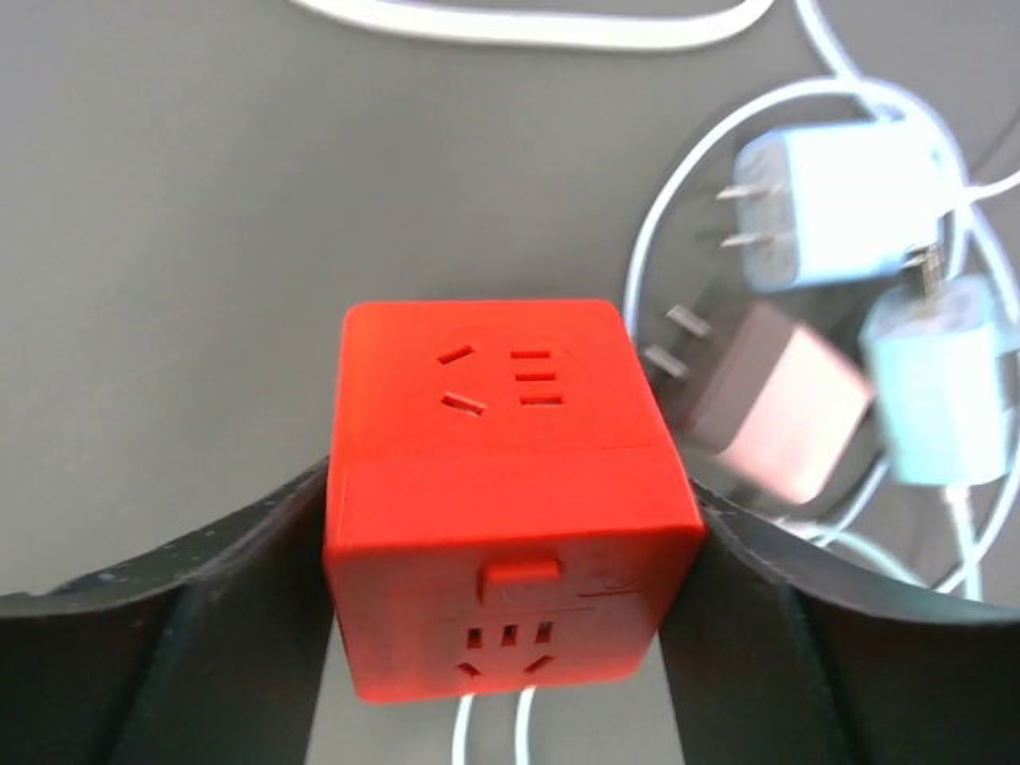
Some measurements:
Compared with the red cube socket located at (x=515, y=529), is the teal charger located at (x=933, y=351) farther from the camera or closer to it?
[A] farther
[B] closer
[A] farther
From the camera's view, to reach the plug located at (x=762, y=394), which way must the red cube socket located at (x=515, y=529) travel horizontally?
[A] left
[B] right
[B] right
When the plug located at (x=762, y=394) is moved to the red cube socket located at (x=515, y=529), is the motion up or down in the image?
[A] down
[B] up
[A] down
